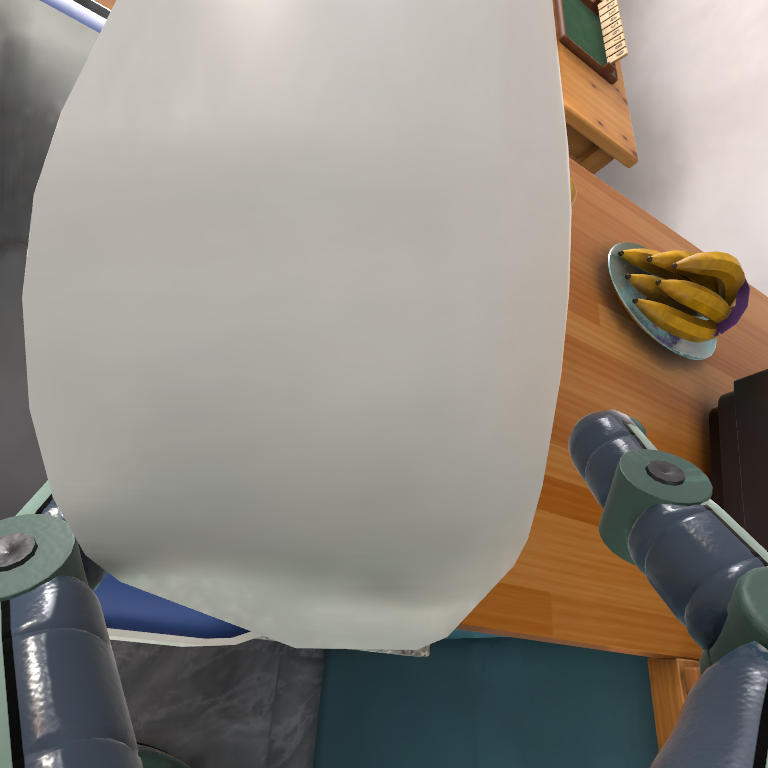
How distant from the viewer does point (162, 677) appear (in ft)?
3.853

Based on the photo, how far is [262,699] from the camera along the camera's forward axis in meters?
1.263

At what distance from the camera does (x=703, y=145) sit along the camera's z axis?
5.366 feet

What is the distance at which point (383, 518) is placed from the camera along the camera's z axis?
5.5cm

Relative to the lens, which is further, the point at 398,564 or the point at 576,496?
the point at 576,496

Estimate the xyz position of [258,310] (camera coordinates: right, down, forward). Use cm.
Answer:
(-1.0, -0.6, 4.8)

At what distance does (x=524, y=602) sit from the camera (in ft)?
1.848

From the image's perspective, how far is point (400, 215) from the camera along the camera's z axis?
49mm

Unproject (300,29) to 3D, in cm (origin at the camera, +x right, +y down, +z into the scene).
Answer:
(-0.8, -3.6, 5.8)

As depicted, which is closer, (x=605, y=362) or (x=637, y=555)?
(x=637, y=555)

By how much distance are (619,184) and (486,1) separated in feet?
6.739

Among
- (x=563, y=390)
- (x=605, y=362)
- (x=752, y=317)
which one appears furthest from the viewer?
(x=752, y=317)

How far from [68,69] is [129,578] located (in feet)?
0.945

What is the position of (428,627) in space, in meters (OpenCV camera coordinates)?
(0.009, 0.047, 0.112)

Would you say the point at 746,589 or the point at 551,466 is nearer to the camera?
the point at 746,589

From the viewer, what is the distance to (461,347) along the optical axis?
49 mm

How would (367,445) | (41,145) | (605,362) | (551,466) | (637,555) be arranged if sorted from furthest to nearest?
1. (605,362)
2. (551,466)
3. (41,145)
4. (637,555)
5. (367,445)

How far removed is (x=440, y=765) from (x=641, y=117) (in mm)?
1915

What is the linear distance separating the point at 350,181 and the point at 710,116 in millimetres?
1993

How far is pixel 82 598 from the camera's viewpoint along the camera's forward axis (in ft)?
0.179

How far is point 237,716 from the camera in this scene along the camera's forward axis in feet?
4.017

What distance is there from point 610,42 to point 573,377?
1366 mm
